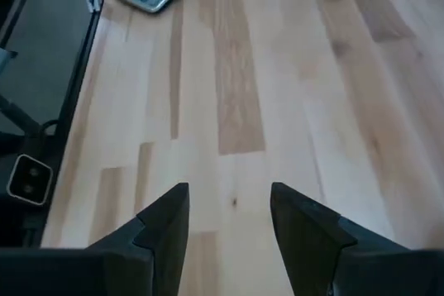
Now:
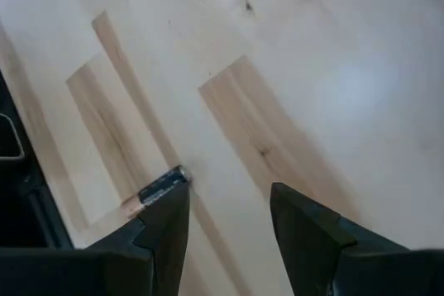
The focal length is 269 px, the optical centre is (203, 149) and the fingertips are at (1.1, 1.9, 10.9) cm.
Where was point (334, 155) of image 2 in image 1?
out of view
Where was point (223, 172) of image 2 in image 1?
out of view
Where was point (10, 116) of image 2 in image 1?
[53, 170]
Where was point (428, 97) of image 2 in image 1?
out of view
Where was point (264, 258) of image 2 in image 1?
out of view
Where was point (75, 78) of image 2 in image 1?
[108, 170]
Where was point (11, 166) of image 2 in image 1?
[29, 207]
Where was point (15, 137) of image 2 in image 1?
[46, 188]
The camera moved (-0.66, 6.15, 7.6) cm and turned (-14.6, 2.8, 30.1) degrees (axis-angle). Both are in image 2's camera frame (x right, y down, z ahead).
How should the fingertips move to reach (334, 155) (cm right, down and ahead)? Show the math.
Same point in image 1: out of view, so can't triangulate
Estimated depth ≈ 15.0 cm
Right of the camera = (x - centre x) × depth / focal length = (334 - 203) × 15.0 / 269 = 7.3 cm
Down from the camera = (y - centre y) × depth / focal length = (155 - 149) × 15.0 / 269 = 0.3 cm
Offset = (right, down, depth) - fingertips = (7.3, 0.3, 15.0) - (1.1, 1.9, 10.9) = (6.2, -1.6, 4.1) cm
Between the fingers? no
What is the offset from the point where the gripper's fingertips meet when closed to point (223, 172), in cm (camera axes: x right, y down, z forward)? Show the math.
Same point in image 1: out of view, so can't triangulate
Estimated depth ≈ 17.0 cm
Right of the camera = (x - centre x) × depth / focal length = (223 - 203) × 17.0 / 269 = 1.3 cm
Down from the camera = (y - centre y) × depth / focal length = (172 - 149) × 17.0 / 269 = 1.5 cm
Offset = (right, down, depth) - fingertips = (1.3, 1.5, 17.0) - (1.1, 1.9, 10.9) = (0.2, -0.4, 6.1) cm
Between the fingers? no
